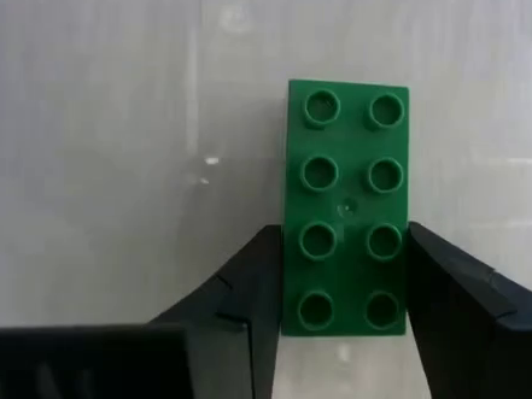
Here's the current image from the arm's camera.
Edge to edge, the green block spans 3.0 centimeters.
Judging from the image, the green block is about 6.0 centimeters long.
The green block has a depth from the camera of 9.7 centimeters.
